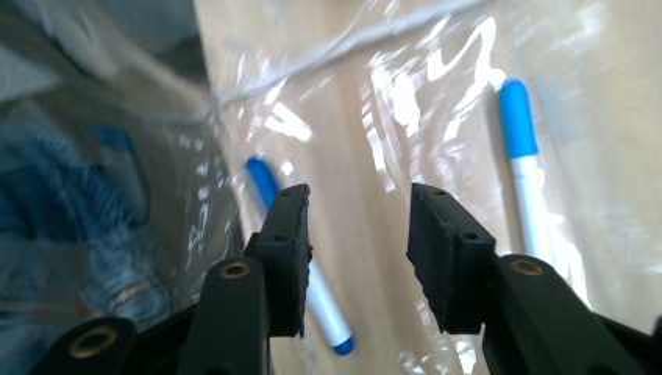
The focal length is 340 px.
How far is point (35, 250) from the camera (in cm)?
21.8
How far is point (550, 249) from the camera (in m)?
0.214
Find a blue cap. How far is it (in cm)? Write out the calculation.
Location: (514, 97)
Opposite edges: (509, 80), (523, 155)
Apparent size = sqrt((523 - 509)^2 + (155 - 80)^2) = 76 px
Real size: about 4.8 cm
Depth = focal length * real size / apparent size = 340 * 4.8 / 76 = 21.5 cm
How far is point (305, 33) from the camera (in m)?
0.225
